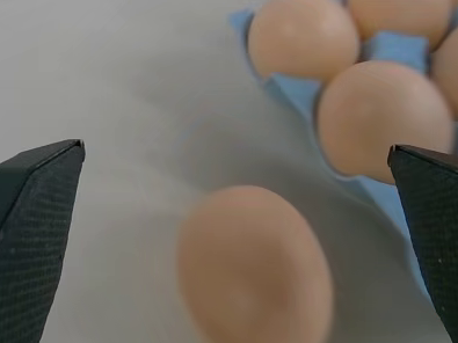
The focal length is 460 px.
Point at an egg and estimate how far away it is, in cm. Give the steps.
Position in the image: (254, 272)
Edges: (190, 316), (321, 250)
Span in the image = √((321 − 190)² + (316 − 250)²) = 147 px
Physical span ≈ 3.6 cm
Distance = focal length × physical span ÷ span in the image = 460 × 3.6 ÷ 147 = 11.3 cm
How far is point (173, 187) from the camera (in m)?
0.160
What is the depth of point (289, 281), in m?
0.105
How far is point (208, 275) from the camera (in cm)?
10.8
